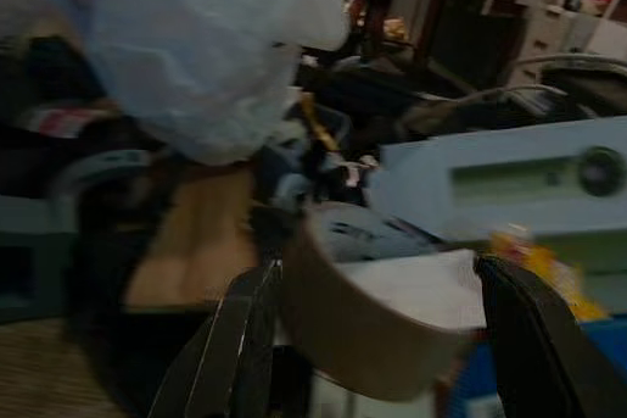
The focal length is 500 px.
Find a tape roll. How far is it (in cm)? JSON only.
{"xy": [365, 318], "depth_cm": 16.8}
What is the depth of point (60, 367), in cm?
18.7
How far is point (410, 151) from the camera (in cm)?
26.4
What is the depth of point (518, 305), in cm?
8.7
